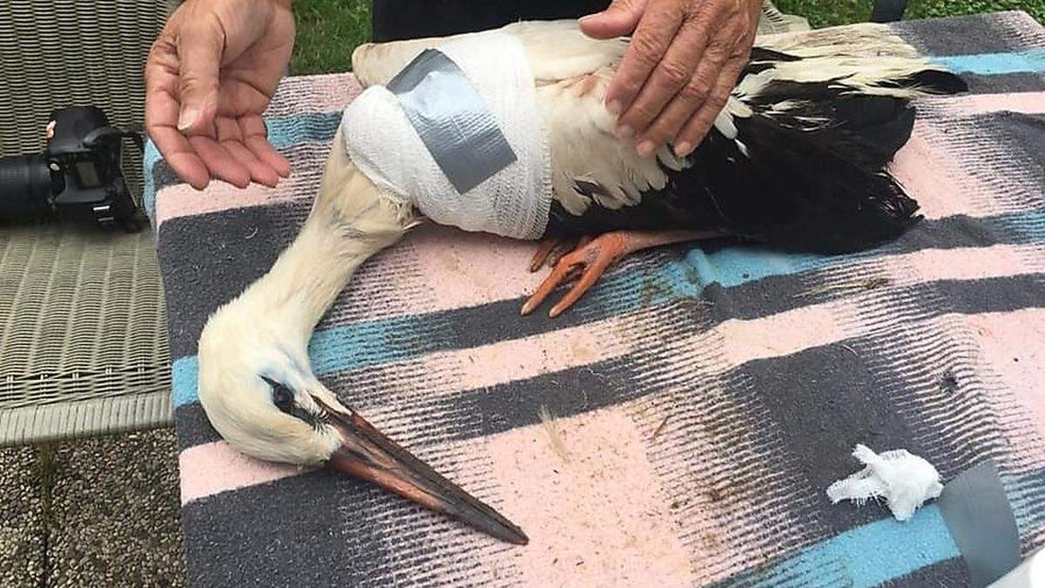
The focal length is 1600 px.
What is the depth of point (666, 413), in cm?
114.9
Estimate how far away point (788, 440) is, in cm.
113.5
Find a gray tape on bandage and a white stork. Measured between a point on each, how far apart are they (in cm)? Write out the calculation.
Gray tape on bandage: pixel (451, 119), depth ≈ 116.6 cm
White stork: pixel (606, 188), depth ≈ 121.8 cm
Offset across the image ≈ 12.4 cm
Depth offset = 121.8 - 116.6 = 5.2 cm
Straight-line distance = sqrt(offset across the image^2 + depth offset^2) = sqrt(12.4^2 + 5.2^2) = 13.4 cm
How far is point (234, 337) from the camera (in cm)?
111.9
